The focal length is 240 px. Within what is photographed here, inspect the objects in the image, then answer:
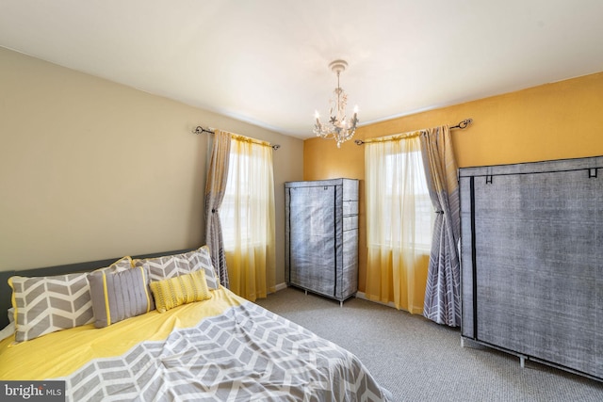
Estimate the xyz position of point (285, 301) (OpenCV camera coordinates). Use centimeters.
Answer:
(-22, 145, 342)

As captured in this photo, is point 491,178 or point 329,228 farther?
point 329,228

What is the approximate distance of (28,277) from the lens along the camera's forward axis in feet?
5.98

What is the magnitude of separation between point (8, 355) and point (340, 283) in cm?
294

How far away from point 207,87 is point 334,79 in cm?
128

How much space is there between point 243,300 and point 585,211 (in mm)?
2849

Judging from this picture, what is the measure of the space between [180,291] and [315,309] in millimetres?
1786

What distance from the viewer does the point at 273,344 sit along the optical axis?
1499 mm

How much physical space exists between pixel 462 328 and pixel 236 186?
300 centimetres

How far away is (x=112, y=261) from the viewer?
7.28 feet

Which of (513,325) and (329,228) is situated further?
(329,228)

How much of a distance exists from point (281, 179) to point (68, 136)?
2.53m

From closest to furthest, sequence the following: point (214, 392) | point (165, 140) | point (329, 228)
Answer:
point (214, 392) < point (165, 140) < point (329, 228)

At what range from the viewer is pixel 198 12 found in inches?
57.9

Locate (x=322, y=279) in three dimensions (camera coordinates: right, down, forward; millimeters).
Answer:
(306, 1128, 3434)

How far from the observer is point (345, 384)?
1.30 m

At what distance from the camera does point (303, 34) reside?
1.63 meters

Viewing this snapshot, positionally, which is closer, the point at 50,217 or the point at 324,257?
the point at 50,217

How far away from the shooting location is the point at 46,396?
113 cm

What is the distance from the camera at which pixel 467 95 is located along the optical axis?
2.59 meters

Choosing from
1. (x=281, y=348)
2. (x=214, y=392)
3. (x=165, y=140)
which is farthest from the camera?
(x=165, y=140)

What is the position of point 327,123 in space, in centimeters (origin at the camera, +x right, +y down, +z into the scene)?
(37, -110, 339)

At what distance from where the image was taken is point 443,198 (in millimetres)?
2744
